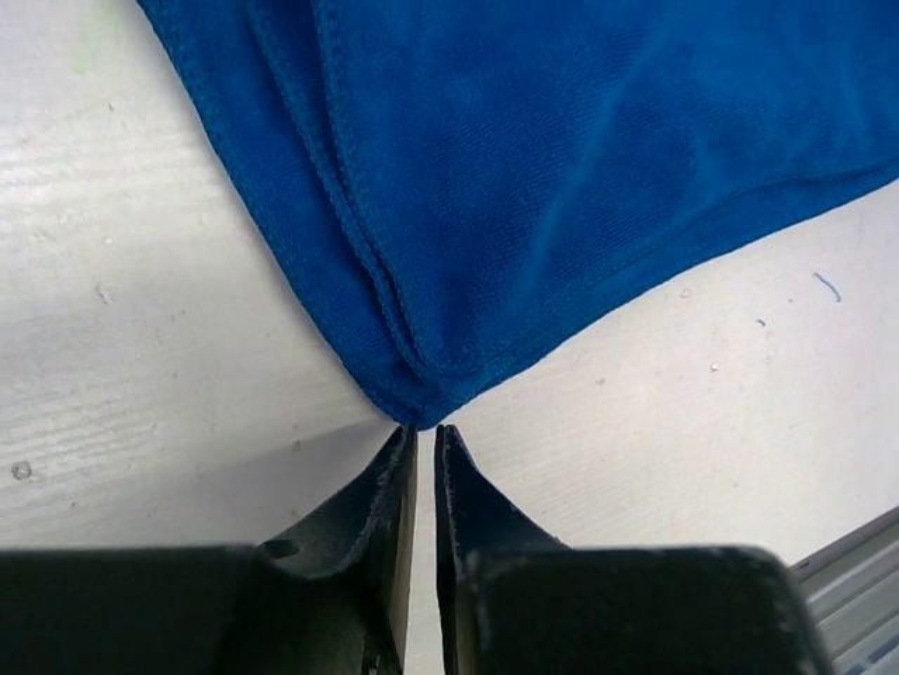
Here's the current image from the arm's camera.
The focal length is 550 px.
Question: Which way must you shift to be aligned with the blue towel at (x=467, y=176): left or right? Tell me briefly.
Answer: Right, that's it.

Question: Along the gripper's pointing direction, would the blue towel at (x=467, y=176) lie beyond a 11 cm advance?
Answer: Nope.

